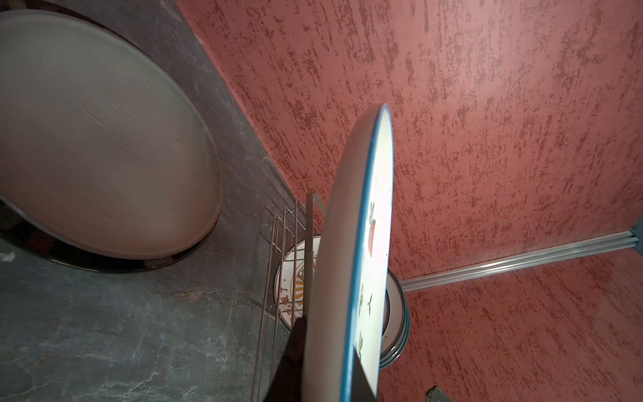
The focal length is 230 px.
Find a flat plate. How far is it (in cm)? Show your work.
Location: (104, 139)
Opposite edges: (111, 30), (111, 272)
Apparent span = 272 - 30 = 242 px
Actual span: about 21.0 cm
Depth = focal length * actual span / apparent span = 230 * 21.0 / 242 = 20.0 cm
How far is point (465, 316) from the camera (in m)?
0.801
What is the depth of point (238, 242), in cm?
35.6
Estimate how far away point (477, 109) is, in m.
0.486
